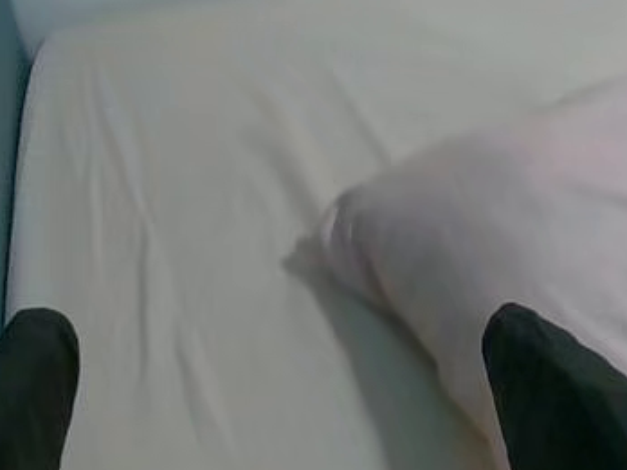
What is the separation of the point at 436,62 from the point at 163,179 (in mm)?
354

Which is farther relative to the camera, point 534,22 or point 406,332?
point 534,22

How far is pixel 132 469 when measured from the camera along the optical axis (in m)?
0.522

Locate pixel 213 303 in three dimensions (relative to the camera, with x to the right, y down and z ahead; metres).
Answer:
(-0.087, 0.060, 0.638)

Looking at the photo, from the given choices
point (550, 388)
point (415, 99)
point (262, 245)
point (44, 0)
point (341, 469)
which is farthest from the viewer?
point (44, 0)

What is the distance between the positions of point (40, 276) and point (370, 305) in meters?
0.304

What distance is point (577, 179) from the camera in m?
0.495

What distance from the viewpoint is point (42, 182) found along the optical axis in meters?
0.771

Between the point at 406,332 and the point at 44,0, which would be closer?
the point at 406,332

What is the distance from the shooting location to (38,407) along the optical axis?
8.4 cm

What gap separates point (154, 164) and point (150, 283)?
175 mm

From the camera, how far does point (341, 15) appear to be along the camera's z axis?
97.9 centimetres

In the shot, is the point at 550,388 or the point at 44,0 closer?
the point at 550,388

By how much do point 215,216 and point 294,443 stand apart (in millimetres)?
266

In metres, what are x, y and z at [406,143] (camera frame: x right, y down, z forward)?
(0.093, -0.094, 0.791)

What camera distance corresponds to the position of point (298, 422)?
1.790ft

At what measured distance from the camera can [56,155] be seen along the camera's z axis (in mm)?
804

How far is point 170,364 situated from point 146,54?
19.19 inches

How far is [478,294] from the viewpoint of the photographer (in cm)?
46.3

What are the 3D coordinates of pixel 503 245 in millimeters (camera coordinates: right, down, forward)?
(114, 7, 474)

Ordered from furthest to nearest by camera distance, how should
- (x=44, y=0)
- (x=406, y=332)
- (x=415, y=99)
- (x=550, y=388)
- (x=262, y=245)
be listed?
(x=44, y=0) > (x=415, y=99) > (x=262, y=245) > (x=406, y=332) > (x=550, y=388)

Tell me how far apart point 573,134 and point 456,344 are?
17.5cm

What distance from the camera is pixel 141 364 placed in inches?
23.28
